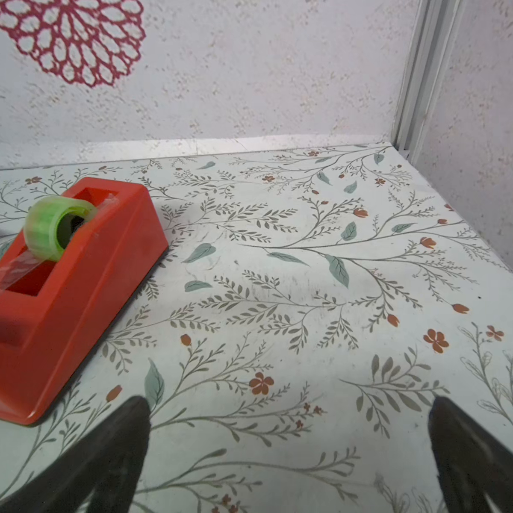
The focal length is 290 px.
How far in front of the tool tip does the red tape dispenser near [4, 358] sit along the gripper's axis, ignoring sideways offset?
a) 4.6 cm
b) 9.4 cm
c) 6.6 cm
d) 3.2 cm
a) 4.6 cm
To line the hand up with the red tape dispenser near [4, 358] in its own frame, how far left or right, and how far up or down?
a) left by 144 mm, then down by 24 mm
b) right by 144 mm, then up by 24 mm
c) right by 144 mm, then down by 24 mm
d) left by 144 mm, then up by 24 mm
a) left by 144 mm, then down by 24 mm
